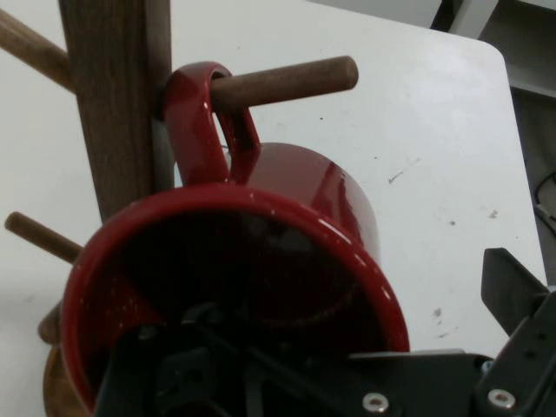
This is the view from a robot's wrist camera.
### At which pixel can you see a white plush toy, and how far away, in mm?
not in view

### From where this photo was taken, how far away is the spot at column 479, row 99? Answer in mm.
612 mm

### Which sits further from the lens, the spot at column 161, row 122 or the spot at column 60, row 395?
the spot at column 60, row 395

